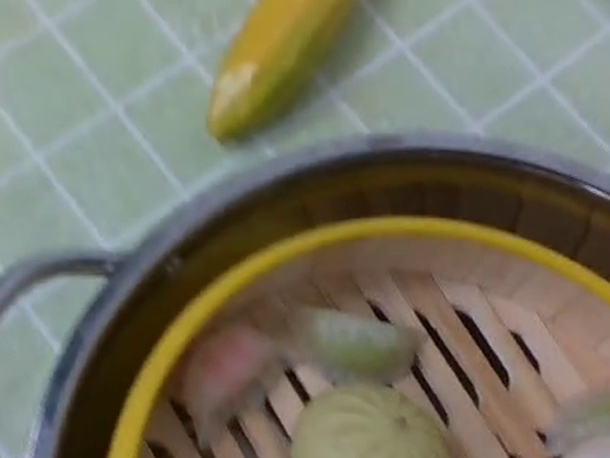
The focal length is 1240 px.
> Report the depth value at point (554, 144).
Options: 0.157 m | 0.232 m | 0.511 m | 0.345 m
0.511 m
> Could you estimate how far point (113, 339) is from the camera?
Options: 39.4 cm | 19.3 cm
39.4 cm
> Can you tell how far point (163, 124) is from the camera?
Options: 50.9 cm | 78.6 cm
50.9 cm
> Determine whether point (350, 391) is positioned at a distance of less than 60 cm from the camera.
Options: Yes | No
Yes
